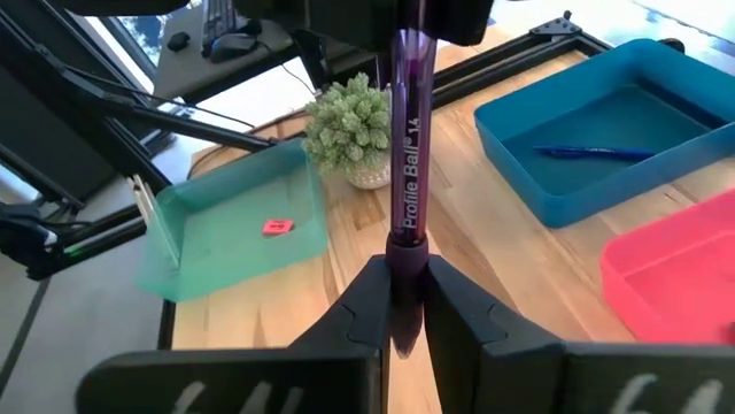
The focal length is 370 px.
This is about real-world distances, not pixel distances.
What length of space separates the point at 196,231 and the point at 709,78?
723mm

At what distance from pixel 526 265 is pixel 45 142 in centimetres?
301.5

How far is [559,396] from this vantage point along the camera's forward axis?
42mm

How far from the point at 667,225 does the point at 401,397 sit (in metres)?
0.29

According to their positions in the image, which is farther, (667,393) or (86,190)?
(86,190)

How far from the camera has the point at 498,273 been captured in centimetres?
41.1

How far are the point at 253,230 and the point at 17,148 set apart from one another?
8.831ft

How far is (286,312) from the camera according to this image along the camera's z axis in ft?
1.51

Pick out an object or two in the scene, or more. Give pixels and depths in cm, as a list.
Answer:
- purple pen (409, 150): 8.6 cm
- blue pen (592, 150): 47.1 cm

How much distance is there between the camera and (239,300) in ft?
1.61

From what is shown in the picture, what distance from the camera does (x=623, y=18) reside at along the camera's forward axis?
2.112 ft

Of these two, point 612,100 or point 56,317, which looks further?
point 56,317

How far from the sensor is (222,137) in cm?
56.0

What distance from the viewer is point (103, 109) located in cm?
48.9

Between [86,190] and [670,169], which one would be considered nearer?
[670,169]

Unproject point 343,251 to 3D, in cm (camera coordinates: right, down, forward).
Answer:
(-4.2, 5.6, 49.5)

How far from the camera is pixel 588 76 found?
0.51 m

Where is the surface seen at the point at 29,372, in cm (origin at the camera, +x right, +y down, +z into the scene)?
(-158.2, 74.2, 168.5)
